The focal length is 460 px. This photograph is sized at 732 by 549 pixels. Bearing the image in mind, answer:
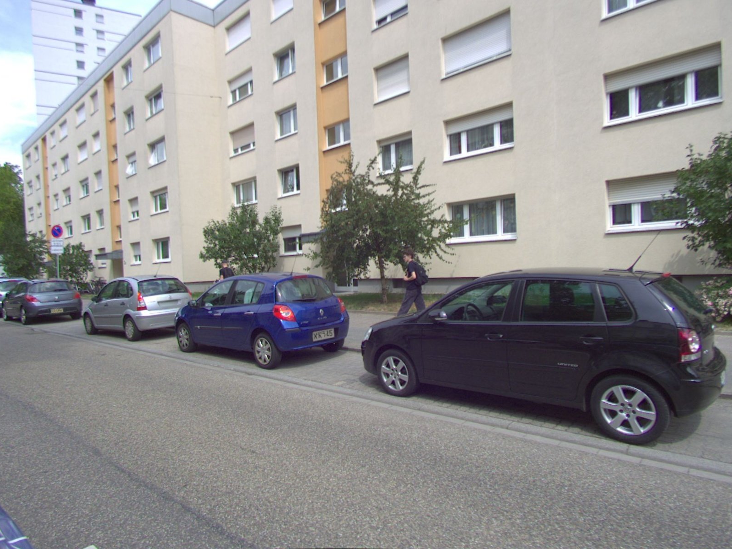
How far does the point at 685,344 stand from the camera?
12.2 feet

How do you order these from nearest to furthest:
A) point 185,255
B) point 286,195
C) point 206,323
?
1. point 206,323
2. point 286,195
3. point 185,255

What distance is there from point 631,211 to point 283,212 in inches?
571

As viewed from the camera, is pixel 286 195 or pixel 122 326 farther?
pixel 286 195

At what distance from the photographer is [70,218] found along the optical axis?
37.4 meters

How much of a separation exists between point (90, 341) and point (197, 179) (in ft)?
50.9

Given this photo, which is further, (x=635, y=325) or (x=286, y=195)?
(x=286, y=195)

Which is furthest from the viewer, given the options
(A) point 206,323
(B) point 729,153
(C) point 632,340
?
(B) point 729,153

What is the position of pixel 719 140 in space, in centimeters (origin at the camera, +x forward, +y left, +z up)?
(991, -735, 272)

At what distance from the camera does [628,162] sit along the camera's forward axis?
479 inches

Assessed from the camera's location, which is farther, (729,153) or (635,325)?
(729,153)

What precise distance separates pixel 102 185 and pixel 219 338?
2985 cm

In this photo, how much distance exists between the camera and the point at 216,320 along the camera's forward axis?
7871 mm

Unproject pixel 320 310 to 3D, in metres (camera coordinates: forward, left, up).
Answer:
(7.33, 0.74, -0.56)

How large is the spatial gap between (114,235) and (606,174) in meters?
30.6

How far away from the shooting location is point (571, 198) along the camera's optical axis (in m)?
13.1

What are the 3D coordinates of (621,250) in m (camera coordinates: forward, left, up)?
(12.36, -6.69, 0.61)

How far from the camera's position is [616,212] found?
12.9 m

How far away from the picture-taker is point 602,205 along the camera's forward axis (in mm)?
12608

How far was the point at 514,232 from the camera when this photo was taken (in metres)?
14.5

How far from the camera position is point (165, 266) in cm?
2528

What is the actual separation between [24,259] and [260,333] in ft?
133

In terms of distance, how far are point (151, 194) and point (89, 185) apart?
11299 millimetres
